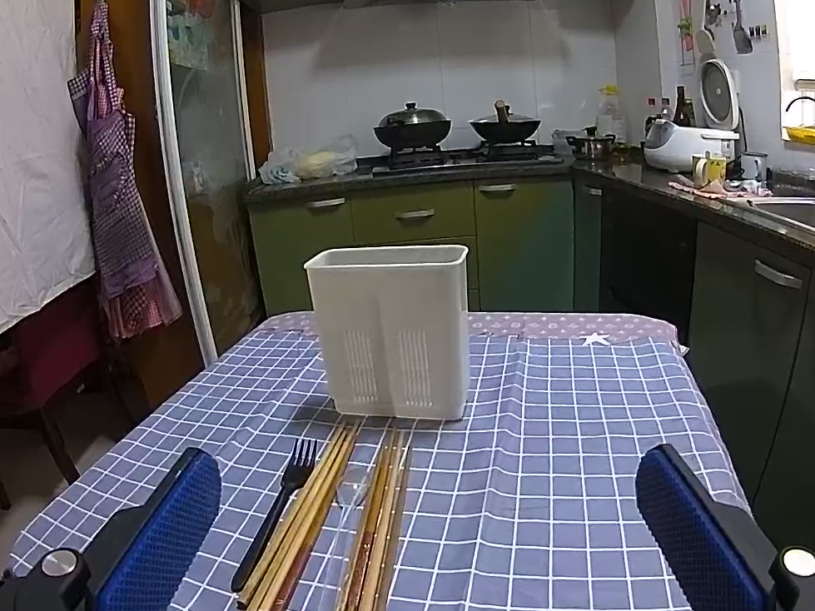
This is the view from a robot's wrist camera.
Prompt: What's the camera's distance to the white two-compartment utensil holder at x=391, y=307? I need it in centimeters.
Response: 45.2

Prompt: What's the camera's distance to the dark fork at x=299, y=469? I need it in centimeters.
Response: 43.1

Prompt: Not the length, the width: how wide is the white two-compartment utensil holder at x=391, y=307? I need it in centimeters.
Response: 14.0

